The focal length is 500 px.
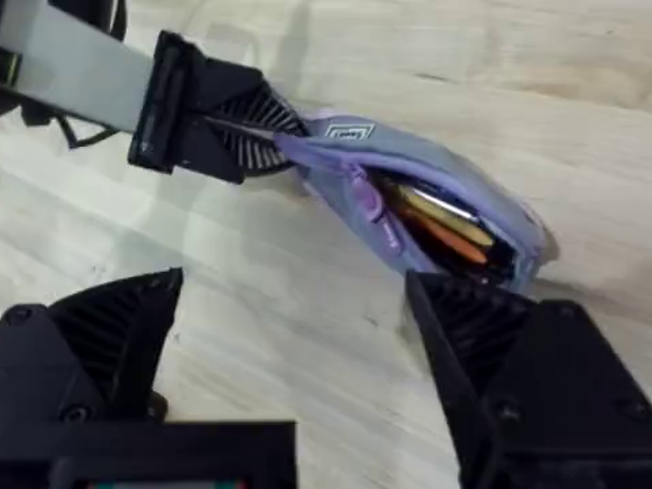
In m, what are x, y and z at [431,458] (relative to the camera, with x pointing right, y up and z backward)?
(0.083, -0.169, -0.403)

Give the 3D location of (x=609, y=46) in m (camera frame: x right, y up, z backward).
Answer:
(0.200, 0.141, -0.366)

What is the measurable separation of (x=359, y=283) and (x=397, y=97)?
0.537 feet

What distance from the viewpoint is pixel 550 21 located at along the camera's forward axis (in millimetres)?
383

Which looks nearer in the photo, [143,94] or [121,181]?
[143,94]

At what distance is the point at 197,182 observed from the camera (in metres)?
0.520

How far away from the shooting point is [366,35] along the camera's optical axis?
1.463ft

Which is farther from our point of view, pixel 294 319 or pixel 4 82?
pixel 294 319

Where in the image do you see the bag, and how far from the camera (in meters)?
(420, 204), 0.362 meters

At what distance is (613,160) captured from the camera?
361 mm

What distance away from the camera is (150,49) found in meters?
0.562

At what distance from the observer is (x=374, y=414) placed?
42.4cm

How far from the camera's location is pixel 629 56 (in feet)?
1.181

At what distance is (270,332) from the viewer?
472 mm

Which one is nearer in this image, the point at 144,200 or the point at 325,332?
the point at 325,332

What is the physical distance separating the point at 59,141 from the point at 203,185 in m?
0.252

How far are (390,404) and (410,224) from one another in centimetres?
15.5

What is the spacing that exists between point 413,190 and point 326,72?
0.563 ft
